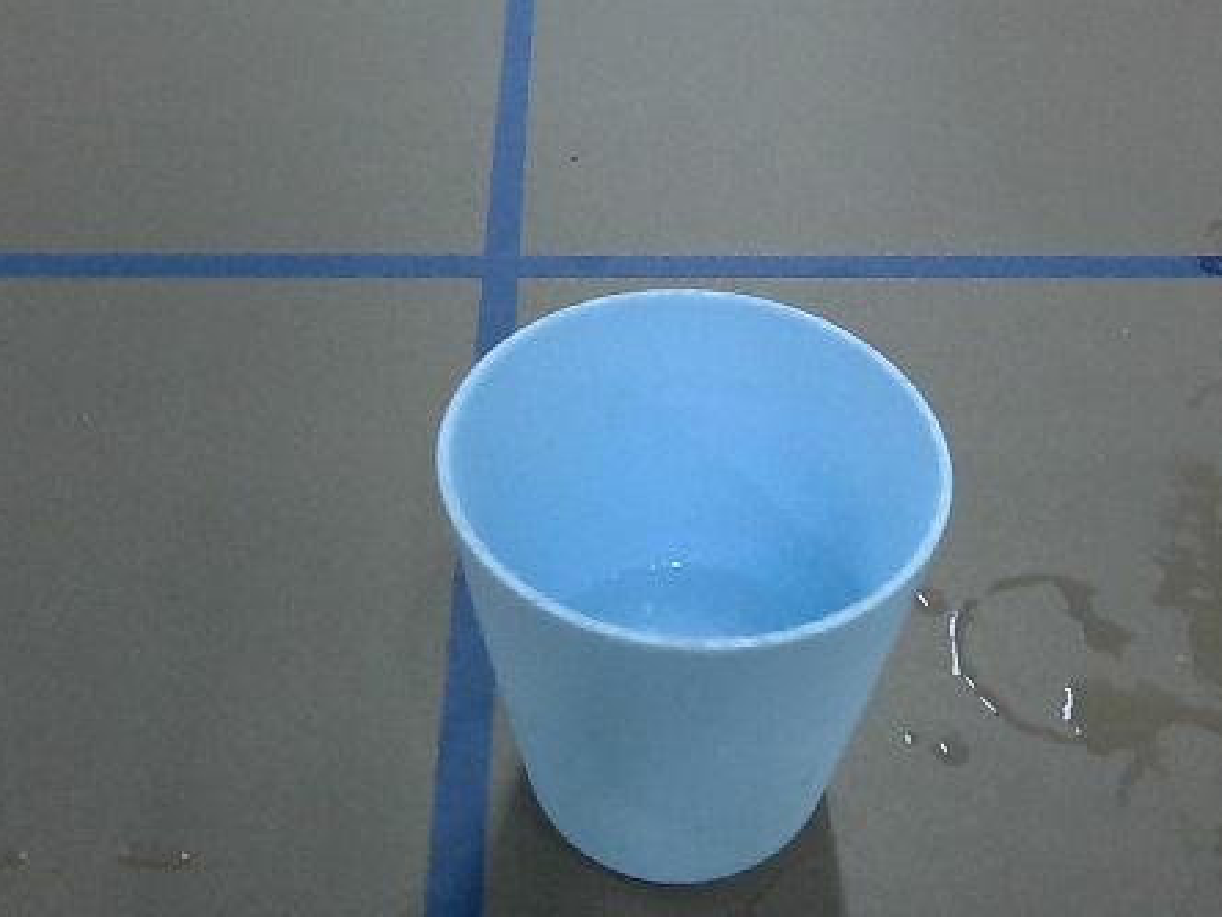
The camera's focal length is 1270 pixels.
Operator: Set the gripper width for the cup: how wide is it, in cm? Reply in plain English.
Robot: The width across the cup works out to 7.0 centimeters.
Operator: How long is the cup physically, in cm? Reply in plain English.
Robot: The longest visible dimension of the cup is 9.9 centimeters.
